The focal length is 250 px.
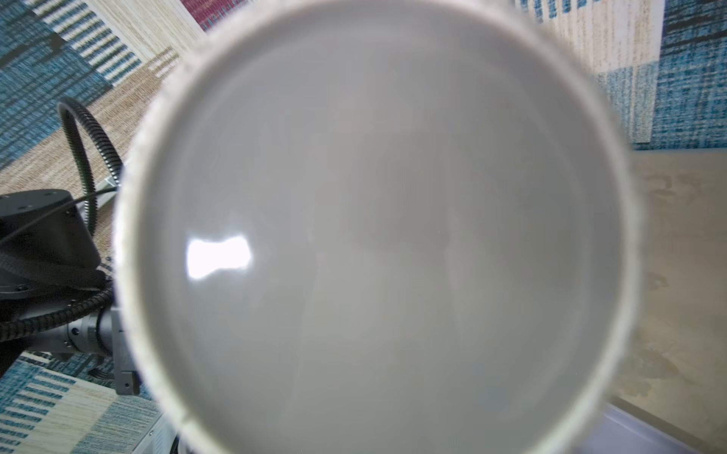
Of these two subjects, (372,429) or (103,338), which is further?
(103,338)

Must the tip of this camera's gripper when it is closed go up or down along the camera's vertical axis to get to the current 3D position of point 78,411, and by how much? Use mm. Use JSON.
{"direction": "down", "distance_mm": 322}

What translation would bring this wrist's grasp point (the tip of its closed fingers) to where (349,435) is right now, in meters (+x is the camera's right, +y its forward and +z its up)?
(-0.001, -0.035, 0.004)

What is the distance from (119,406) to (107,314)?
2.005 feet

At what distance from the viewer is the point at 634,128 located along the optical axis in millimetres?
369

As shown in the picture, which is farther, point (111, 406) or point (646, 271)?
point (111, 406)

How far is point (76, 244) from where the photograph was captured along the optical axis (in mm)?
196

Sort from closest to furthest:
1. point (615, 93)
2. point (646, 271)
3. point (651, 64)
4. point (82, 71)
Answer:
point (646, 271), point (651, 64), point (615, 93), point (82, 71)

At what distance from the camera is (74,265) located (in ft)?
0.640

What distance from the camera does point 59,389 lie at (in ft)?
1.697

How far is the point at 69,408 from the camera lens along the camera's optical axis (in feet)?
1.739

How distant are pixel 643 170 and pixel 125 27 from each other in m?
0.893

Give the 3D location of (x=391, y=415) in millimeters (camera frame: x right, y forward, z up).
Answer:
(8, 66, -47)

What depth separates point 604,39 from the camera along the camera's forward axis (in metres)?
0.325

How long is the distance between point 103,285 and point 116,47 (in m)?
0.519

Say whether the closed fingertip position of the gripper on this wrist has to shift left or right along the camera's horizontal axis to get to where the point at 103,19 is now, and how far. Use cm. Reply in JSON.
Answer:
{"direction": "left", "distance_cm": 47.4}

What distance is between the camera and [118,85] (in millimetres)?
499

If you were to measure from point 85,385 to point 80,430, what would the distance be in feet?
0.317

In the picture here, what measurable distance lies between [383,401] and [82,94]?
28.00 inches

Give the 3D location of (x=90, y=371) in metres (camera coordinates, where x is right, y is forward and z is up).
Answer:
(-0.572, 0.542, -0.295)

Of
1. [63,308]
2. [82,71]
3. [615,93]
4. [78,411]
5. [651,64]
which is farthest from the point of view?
[78,411]

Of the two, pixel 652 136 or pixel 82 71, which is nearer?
pixel 652 136

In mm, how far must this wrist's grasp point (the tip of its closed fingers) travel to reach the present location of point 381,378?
29

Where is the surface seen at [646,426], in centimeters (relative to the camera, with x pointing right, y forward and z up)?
(23.6, 20.9, -15.6)

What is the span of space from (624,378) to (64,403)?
0.926 meters

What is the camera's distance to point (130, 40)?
0.499 m

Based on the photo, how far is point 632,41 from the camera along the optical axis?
0.311 m
